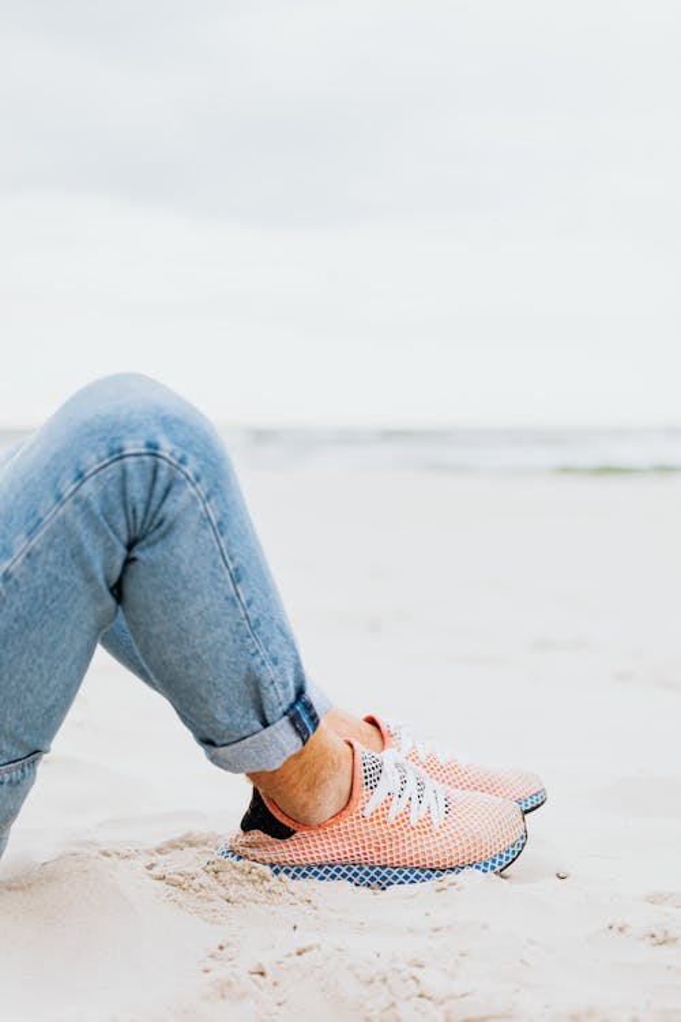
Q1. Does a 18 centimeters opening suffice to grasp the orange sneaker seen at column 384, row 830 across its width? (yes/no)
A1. yes

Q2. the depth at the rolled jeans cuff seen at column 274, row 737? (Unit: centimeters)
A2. around 149.6 centimeters

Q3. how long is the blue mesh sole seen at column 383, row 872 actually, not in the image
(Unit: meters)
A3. around 0.284 meters

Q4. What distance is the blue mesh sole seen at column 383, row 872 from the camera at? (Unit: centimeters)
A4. around 166.3 centimeters

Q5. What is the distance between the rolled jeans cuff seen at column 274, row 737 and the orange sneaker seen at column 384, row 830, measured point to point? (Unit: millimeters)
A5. around 219 millimeters

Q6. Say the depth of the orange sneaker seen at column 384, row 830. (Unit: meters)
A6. around 1.659 meters

